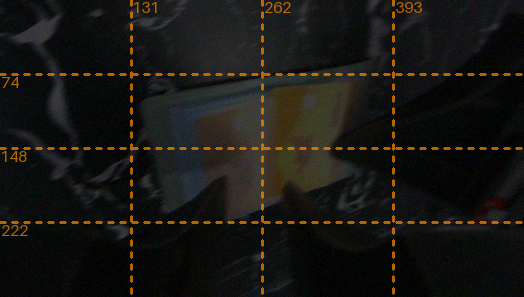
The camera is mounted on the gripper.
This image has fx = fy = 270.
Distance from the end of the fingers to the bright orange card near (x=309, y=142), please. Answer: The distance separating the bright orange card near (x=309, y=142) from the fingertips is 6.4 centimeters.
